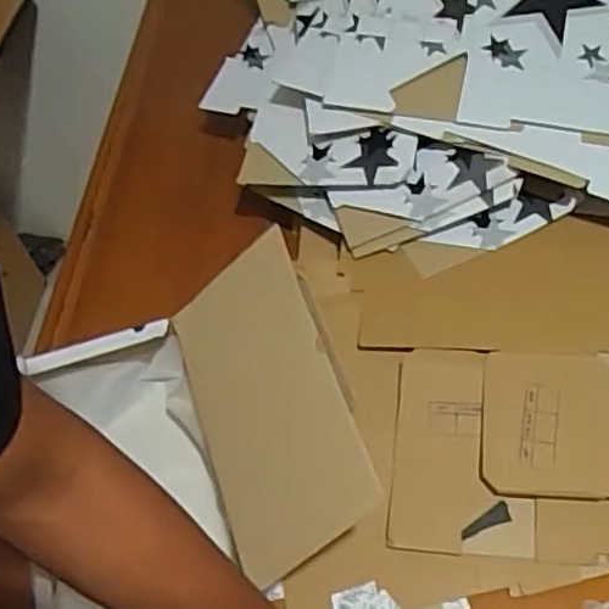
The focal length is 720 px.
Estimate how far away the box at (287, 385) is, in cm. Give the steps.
Opposite edges: (213, 278), (320, 550)
True size ≈ 24.4 cm
Size in the image = sqrt((320 - 213)^2 + (550 - 278)^2) = 292 px
Depth = focal length * true size / size in the image = 720 * 24.4 / 292 = 60.2 cm
